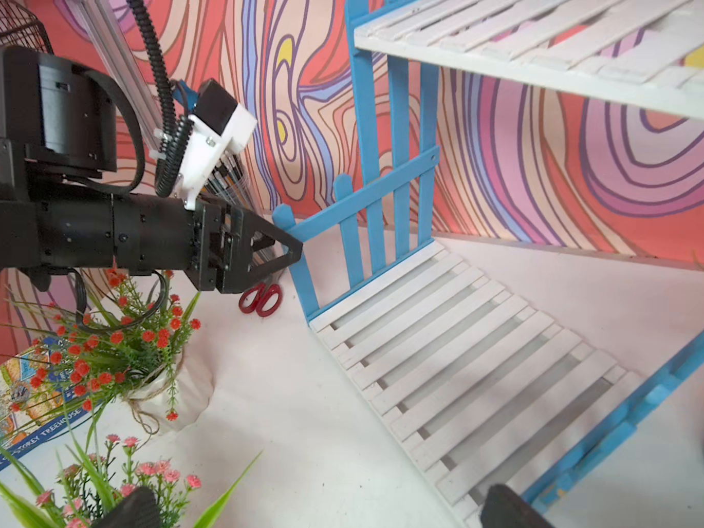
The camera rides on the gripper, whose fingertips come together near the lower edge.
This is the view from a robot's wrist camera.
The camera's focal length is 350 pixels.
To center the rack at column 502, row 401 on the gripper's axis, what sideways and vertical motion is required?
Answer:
17.3 centimeters right; 13.9 centimeters down
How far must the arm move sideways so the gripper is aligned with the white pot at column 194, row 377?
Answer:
14.9 centimeters left
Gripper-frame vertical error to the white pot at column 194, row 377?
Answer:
15.3 centimeters down
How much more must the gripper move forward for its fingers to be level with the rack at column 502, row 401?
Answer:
20.3 centimeters
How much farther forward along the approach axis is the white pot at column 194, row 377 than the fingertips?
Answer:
25.4 centimeters
